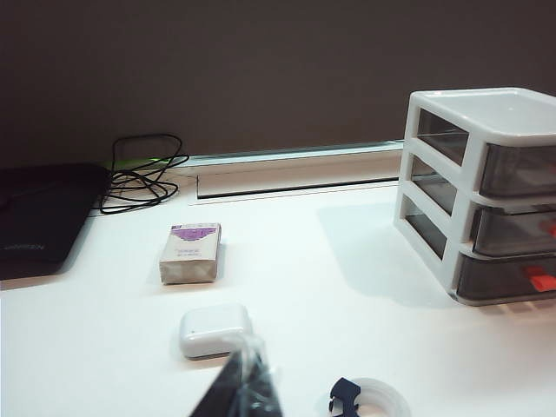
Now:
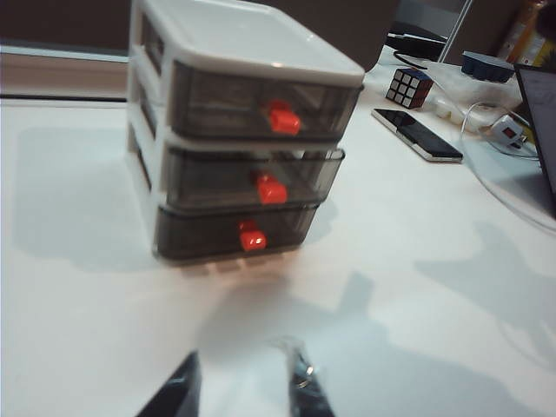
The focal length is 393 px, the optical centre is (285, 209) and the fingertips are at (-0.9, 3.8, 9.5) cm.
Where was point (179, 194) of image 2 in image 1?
[484, 243]
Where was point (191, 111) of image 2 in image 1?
[496, 178]
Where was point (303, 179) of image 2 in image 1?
out of view
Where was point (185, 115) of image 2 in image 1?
[490, 181]
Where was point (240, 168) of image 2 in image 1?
[534, 219]
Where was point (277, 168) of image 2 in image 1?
out of view
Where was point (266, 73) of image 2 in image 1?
out of view
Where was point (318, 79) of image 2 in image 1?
out of view
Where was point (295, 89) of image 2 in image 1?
out of view
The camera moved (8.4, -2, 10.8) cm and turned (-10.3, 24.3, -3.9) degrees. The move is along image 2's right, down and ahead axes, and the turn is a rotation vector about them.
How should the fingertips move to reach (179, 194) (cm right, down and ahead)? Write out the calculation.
Same point in image 1: (484, 243)
Lens distortion: small
Corrected for the turn = (484, 243) rotated by (10.3, -24.3, 3.9) degrees = (302, 178)
Shift in x = 302 - 179 = 123 px
Pixels from centre = 302 - 285 = 17 px
Depth = (focal length × move right - pixels from centre × move ahead) / shift = (393 × 8.4 - 17 × 10.8) / 123 = (3301.2 - 183.6) / 123 = 3117.6 / 123 = 25.3 cm
Right of the camera = (x - centre x) × depth / focal length = (179 - 285) × 25.3 / 393 = -6.8 cm
Down from the camera = (y - centre y) × depth / focal length = (194 - 209) × 25.3 / 393 = -1.0 cm
From the fingertips = (right, down, depth) - fingertips = (-6.8, -1.0, 25.3) - (-0.9, 3.8, 9.5) = (-5.9, -4.8, 15.8) cm
Is that point where the fingertips would close? no
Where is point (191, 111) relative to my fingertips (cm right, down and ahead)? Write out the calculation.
Same point in image 1: (496, 178)
Lens distortion: small
Corrected for the turn = (496, 178) rotated by (10.3, -24.3, 3.9) degrees = (318, 120)
Shift in x = 318 - 191 = 127 px
Pixels from centre = 318 - 285 = 33 px
Depth = (focal length × move right - pixels from centre × move ahead) / shift = (393 × 8.4 - 33 × 10.8) / 127 = (3301.2 - 356.4) / 127 = 2944.8 / 127 = 23.2 cm
Right of the camera = (x - centre x) × depth / focal length = (191 - 285) × 23.2 / 393 = -5.5 cm
Down from the camera = (y - centre y) × depth / focal length = (111 - 209) × 23.2 / 393 = -5.8 cm
From the fingertips = (right, down, depth) - fingertips = (-5.5, -5.8, 23.2) - (-0.9, 3.8, 9.5) = (-4.6, -9.6, 13.7) cm
Is that point where the fingertips would close? no
